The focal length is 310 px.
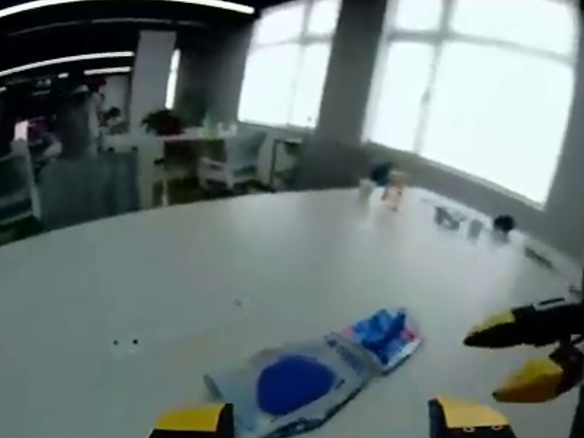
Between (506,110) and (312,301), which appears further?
(506,110)

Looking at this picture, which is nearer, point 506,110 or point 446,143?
point 506,110

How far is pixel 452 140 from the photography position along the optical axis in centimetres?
212.9

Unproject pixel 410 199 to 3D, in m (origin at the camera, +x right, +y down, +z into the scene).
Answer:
(0.610, -0.116, 1.517)

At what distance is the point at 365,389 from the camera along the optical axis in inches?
14.57

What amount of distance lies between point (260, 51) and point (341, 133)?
2006 millimetres

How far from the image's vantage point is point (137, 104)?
4.622 meters

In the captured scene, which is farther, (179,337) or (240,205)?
(240,205)

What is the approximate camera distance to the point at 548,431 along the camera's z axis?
10.30 inches

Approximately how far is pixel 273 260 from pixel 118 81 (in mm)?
5726

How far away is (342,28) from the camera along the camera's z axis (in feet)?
9.023

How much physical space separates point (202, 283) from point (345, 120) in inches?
105.08

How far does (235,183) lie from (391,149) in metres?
1.420

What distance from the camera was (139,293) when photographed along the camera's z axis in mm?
518

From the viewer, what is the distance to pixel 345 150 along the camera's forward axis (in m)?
2.934

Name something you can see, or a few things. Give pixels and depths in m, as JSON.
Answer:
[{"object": "white table", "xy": [93, 309], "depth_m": 0.452}, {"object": "blue disc", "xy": [294, 389], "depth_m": 0.346}]

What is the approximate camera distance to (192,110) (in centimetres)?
531.5

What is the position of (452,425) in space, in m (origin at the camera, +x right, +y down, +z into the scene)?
(0.050, 0.063, 0.070)
